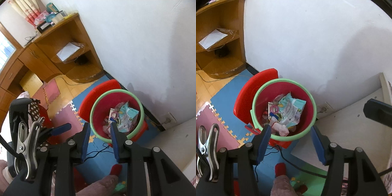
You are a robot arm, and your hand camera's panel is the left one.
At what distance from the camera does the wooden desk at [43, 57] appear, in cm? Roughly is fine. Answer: 95 centimeters
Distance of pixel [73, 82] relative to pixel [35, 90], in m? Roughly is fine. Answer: 0.96 meters
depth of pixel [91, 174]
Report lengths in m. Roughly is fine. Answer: 0.67 meters
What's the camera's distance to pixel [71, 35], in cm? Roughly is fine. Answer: 83 centimeters
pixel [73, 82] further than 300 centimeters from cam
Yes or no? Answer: no
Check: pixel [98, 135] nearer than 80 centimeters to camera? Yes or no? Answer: yes
